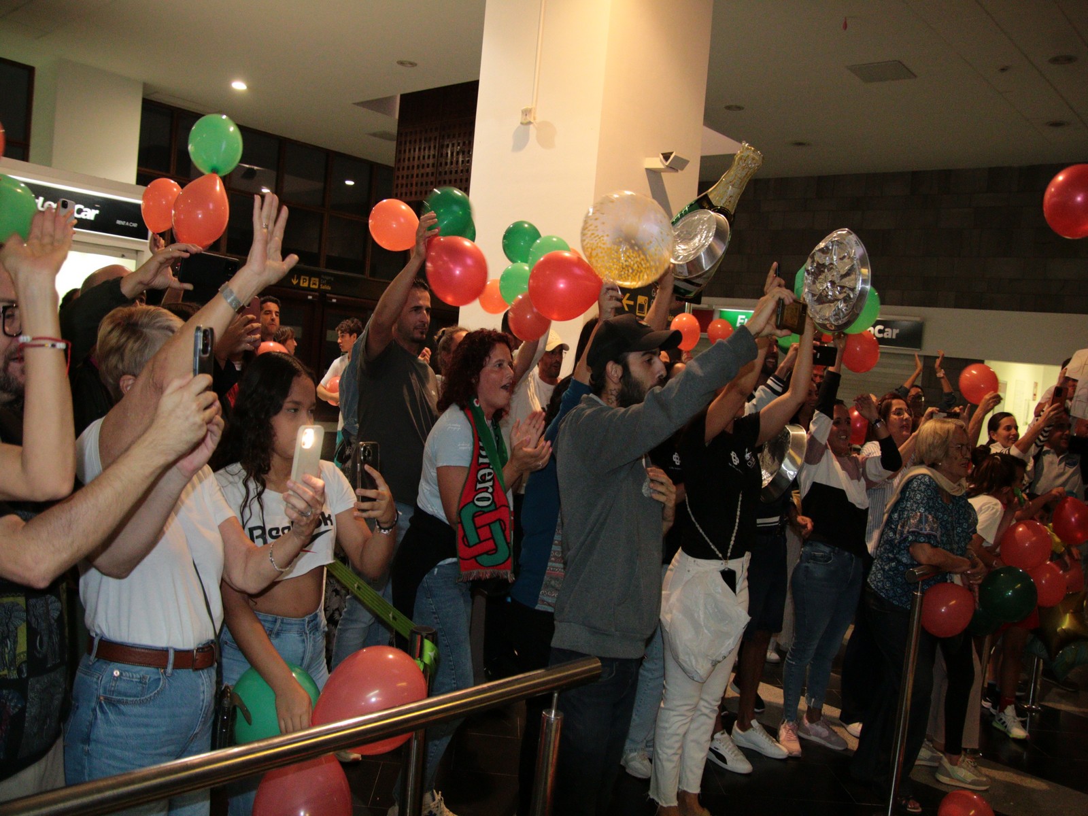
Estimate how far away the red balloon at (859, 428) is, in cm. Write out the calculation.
Opposite edges: (855, 406), (857, 445)
Actual size ≈ 23.3 cm
Size in pixels = sqrt((857 - 855)^2 + (445 - 406)^2) = 39 px
Focal length ≈ 820 px
Depth = focal length * actual size / size in pixels = 820 * 23.3 / 39 = 489.9 cm
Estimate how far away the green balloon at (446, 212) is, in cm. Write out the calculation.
Opposite edges: (448, 186), (448, 236)
Actual size ≈ 21.3 cm
Size in pixels = 236 - 186 = 50 px
Depth = focal length * actual size / size in pixels = 820 * 21.3 / 50 = 349.3 cm
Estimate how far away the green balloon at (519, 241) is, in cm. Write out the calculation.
Opposite edges: (521, 220), (521, 262)
Actual size ≈ 20.7 cm
Size in pixels = 262 - 220 = 42 px
Depth = focal length * actual size / size in pixels = 820 * 20.7 / 42 = 404.1 cm
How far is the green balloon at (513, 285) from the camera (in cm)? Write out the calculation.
Opposite edges: (512, 263), (512, 303)
Actual size ≈ 19.5 cm
Size in pixels = 303 - 263 = 40 px
Depth = focal length * actual size / size in pixels = 820 * 19.5 / 40 = 399.8 cm
